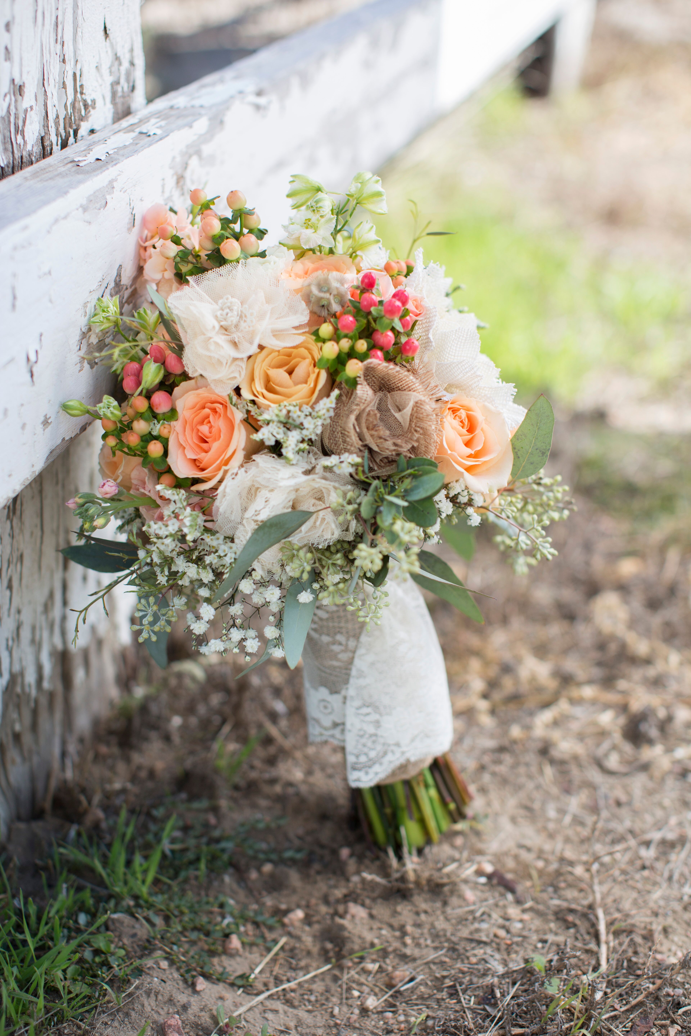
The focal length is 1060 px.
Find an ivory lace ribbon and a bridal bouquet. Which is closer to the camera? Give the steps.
Ivory lace ribbon: at (379, 687), depth ≈ 76.9 cm
Bridal bouquet: at (296, 431), depth ≈ 63.7 cm
Comparison: 63.7 < 76.9
Answer: bridal bouquet
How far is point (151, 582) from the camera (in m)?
0.702
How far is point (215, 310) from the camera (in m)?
0.648
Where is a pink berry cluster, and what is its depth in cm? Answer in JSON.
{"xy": [370, 326], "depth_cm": 66.2}
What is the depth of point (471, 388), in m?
0.688
